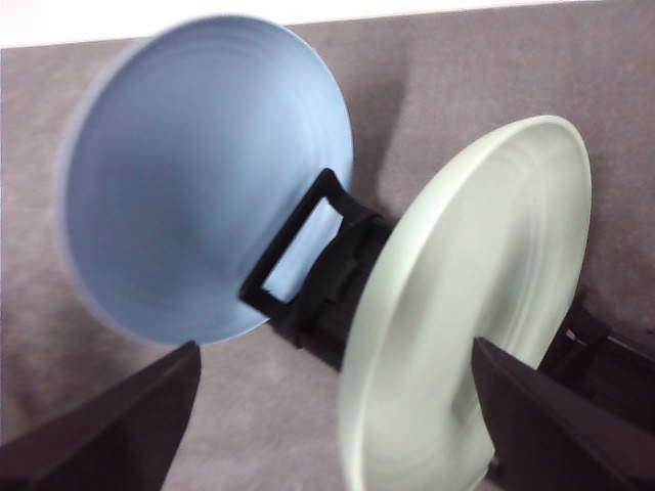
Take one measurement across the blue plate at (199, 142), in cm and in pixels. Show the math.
Physical span: about 19.0 cm
Edges: (105, 322), (285, 29)
Apparent span = sqrt((285 - 105)^2 + (322 - 29)^2) = 344 px
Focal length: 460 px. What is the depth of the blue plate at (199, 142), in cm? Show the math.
Distance = focal length * physical span / apparent span = 460 * 19.0 / 344 = 25.4 cm
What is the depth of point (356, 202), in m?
0.346
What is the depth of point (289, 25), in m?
0.477
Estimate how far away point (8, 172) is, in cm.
49.8
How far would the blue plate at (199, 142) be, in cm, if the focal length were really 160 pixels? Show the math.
Distance = focal length * physical span / apparent span = 160 * 19.0 / 344 = 8.8 cm
